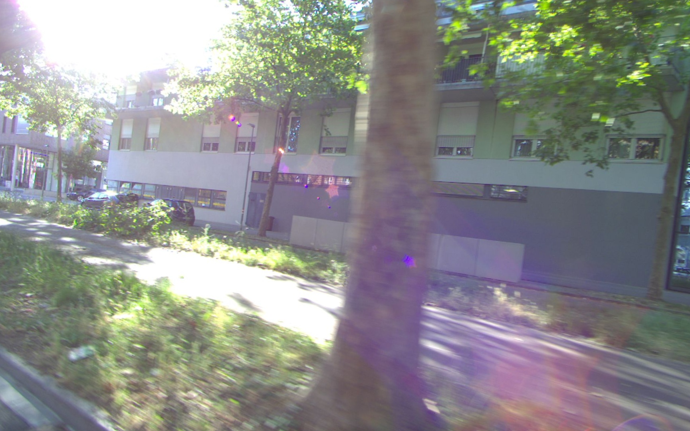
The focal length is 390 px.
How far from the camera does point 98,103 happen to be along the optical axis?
3011 centimetres

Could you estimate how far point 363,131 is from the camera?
232 cm

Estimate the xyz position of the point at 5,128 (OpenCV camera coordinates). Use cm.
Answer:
(-4255, -1043, 5070)

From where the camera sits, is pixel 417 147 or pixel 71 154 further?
pixel 71 154

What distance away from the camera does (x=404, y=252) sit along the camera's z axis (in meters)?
2.22

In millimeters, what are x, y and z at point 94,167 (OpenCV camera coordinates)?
(-30486, -5582, 48905)

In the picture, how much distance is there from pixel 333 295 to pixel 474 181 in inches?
589

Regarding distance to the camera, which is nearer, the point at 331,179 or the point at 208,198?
the point at 331,179

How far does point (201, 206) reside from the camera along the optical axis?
30.5 metres

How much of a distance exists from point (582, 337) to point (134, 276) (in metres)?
6.40

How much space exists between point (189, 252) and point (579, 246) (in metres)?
15.8

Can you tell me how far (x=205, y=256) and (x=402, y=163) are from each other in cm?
815

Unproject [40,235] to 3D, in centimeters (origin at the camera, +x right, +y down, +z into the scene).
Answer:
(-748, 48, 980)

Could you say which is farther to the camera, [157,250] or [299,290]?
[157,250]

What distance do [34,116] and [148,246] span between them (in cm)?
2560

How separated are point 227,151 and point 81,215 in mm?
16462

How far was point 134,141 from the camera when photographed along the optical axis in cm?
3577

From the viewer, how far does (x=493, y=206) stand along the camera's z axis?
62.4 feet

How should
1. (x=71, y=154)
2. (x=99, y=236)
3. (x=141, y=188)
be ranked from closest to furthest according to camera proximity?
(x=99, y=236) < (x=141, y=188) < (x=71, y=154)

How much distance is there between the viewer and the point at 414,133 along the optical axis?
7.17ft

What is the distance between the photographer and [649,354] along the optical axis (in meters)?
4.95

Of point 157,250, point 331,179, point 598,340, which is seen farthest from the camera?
point 331,179

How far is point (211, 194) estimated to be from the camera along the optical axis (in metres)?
29.9
